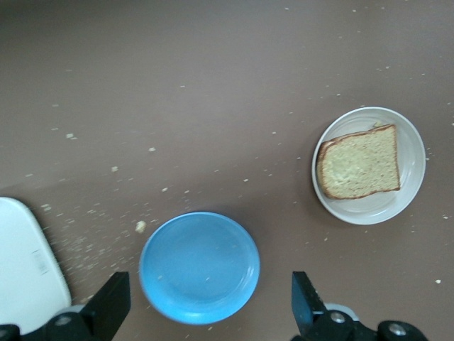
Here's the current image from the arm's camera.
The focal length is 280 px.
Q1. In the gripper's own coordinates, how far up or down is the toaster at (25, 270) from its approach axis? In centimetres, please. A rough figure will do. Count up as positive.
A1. -9

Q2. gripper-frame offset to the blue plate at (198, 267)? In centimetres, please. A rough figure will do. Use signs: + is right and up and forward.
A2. [-4, -13, 30]

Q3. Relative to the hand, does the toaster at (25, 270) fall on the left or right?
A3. left

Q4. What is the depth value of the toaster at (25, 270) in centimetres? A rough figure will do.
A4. 38

